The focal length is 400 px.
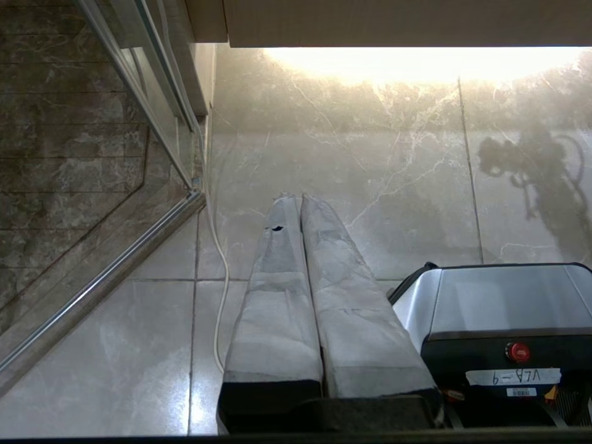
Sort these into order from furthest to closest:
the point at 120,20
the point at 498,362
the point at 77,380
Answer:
the point at 77,380 > the point at 498,362 > the point at 120,20

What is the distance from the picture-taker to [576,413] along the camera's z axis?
582 mm

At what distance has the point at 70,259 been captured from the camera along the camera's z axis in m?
0.77

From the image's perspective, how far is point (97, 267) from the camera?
2.512ft

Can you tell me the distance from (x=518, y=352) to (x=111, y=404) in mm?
686

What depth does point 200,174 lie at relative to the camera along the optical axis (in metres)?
0.82

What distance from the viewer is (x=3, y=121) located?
83.4cm

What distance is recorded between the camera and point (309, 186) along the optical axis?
2.627ft

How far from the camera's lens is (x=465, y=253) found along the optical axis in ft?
2.79

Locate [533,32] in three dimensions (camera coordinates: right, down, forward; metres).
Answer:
(0.390, -0.313, 0.702)

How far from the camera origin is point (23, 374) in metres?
0.72

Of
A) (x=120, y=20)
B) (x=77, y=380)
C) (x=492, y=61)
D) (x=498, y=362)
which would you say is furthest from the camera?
(x=492, y=61)

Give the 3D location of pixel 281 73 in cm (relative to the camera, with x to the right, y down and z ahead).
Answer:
(-3.6, -34.6, 93.8)

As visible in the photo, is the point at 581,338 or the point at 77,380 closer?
the point at 581,338

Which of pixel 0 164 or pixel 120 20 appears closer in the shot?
pixel 120 20

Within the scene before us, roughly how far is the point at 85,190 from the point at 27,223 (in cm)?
13.3

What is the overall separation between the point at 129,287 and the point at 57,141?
357mm

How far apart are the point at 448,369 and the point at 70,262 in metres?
0.70

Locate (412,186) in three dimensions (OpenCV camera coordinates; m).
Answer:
(0.247, -0.075, 0.882)

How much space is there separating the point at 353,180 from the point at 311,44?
293 mm

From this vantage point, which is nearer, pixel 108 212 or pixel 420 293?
pixel 420 293

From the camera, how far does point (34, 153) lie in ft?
2.68

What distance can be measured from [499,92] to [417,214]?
0.36 m
